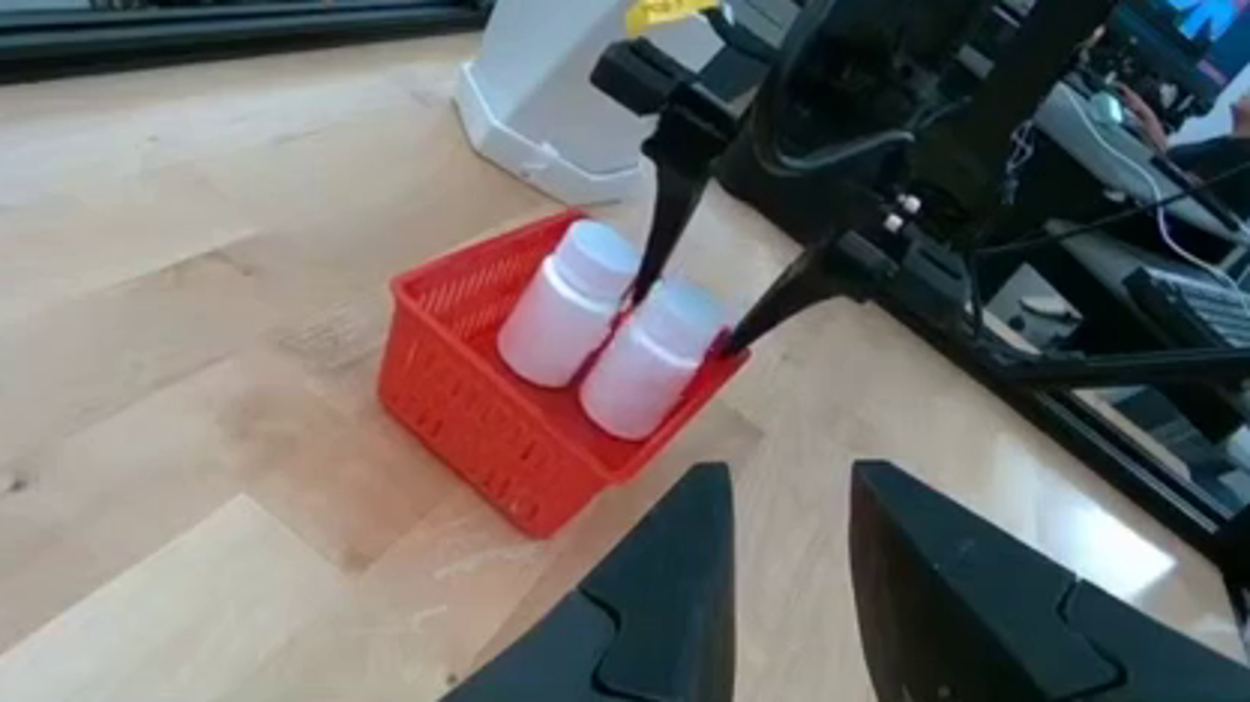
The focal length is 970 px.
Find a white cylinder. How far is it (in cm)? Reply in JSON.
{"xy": [556, 325], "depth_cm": 42.6}
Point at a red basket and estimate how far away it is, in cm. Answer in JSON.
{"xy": [511, 430], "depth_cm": 35.2}
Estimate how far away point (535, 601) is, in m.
0.355
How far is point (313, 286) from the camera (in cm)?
41.7
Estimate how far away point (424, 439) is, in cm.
37.5
